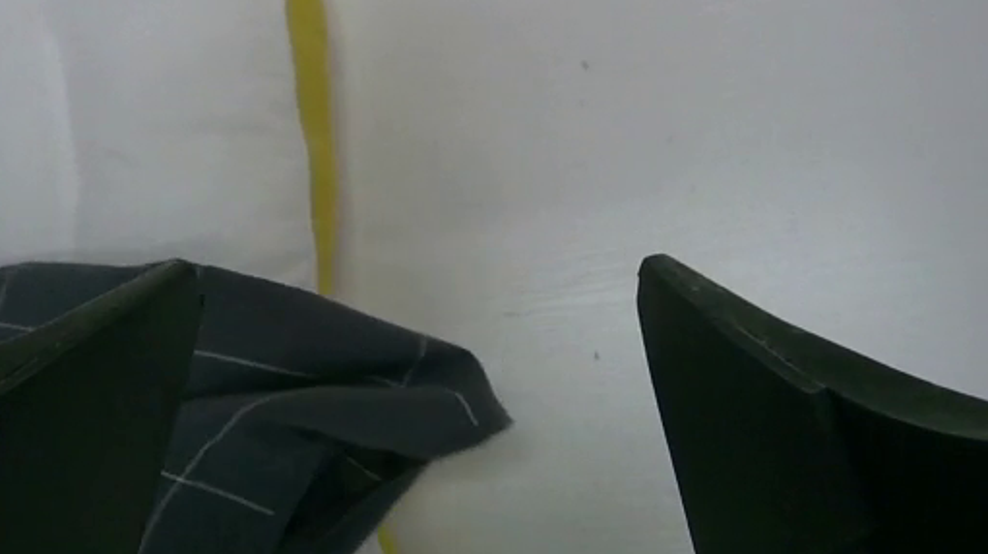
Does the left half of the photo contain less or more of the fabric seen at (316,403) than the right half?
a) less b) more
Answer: b) more
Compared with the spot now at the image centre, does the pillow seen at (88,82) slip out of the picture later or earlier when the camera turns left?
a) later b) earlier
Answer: a) later
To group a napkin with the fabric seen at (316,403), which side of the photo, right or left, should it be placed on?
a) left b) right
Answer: a) left
